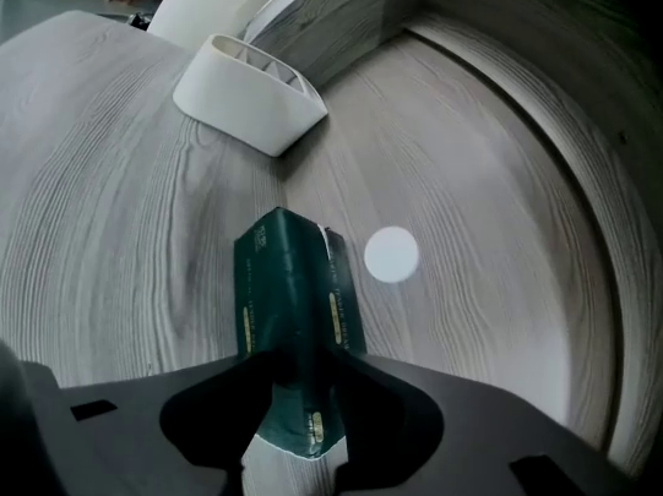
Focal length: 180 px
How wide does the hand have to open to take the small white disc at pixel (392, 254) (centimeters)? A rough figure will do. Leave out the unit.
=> 5
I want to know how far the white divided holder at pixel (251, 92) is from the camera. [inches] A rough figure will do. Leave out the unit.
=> 6
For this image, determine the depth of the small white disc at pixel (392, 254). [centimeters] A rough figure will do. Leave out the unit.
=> 15
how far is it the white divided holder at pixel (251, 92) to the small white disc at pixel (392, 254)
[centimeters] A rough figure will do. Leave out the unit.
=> 23
